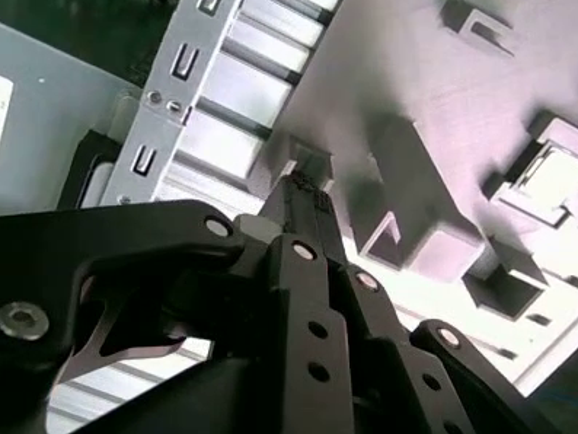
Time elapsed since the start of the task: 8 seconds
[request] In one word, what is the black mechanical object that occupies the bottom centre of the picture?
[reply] Gripper
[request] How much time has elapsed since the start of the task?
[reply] The elapsed time is 8 seconds.
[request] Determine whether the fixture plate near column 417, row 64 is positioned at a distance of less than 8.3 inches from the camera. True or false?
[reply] false
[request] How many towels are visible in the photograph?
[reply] None are visible.
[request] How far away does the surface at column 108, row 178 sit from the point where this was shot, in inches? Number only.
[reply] 8.0
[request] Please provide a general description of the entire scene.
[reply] A black mechanical device with several jointed, finger-like parts extends from the bottom of the picture towards a pale metallic surface. Grey and silver structures with slots, ridges and raised blocks surround it, and a dark green area is visible in the upper left. The right side of the scene is brightly lit.
